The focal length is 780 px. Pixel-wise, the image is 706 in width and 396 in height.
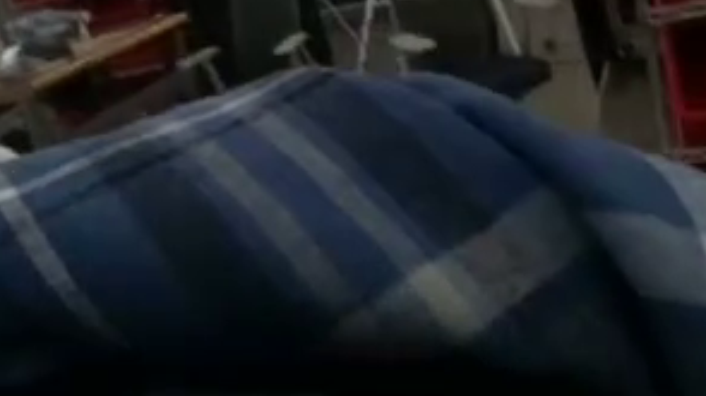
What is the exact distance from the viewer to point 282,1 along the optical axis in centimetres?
340.4

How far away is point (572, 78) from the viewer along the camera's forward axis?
3.550 meters

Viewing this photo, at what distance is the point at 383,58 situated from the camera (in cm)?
362.1

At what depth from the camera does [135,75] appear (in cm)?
347.8
